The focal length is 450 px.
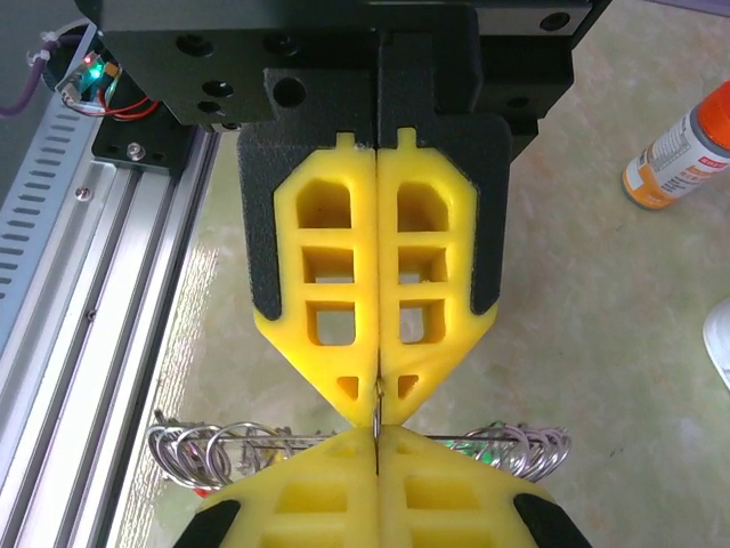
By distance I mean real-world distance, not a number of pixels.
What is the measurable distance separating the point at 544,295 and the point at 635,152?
19.1 cm

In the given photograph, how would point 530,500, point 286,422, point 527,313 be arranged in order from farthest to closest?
point 527,313, point 286,422, point 530,500

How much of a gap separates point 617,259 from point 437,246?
358 millimetres

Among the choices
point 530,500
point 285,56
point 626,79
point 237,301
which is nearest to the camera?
point 530,500

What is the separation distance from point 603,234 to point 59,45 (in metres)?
0.502

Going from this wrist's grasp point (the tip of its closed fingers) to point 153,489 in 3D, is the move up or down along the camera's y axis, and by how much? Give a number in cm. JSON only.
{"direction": "down", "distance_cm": 9.9}

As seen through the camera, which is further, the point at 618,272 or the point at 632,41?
the point at 632,41

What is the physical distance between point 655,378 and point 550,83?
0.330m

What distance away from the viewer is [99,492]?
0.908 feet

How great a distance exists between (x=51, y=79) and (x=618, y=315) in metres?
0.512

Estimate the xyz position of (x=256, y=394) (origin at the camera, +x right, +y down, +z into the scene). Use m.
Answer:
(-0.077, 0.083, 0.306)

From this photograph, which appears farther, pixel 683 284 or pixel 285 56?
pixel 683 284

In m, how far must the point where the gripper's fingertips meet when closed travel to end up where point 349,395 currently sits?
0.012

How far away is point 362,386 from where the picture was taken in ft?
0.305

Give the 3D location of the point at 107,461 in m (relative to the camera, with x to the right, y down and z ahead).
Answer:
(-0.168, 0.120, 0.283)

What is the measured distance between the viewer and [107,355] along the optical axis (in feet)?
0.998

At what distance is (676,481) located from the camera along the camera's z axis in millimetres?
324

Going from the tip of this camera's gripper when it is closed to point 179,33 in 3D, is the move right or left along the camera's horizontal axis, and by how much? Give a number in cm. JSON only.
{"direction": "left", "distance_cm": 3.6}

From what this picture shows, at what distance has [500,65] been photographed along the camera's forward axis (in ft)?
0.353

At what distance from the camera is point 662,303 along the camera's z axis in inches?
14.73

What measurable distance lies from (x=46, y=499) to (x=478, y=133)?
33.3 centimetres

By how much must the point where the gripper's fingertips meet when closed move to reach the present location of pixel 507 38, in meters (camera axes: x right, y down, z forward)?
(0.030, -0.091, 0.009)

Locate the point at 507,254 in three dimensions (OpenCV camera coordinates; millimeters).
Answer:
(116, -17, 371)

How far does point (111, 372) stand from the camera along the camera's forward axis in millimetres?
301

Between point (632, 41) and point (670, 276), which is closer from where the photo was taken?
point (670, 276)

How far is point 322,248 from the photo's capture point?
0.289ft

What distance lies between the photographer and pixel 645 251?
390mm
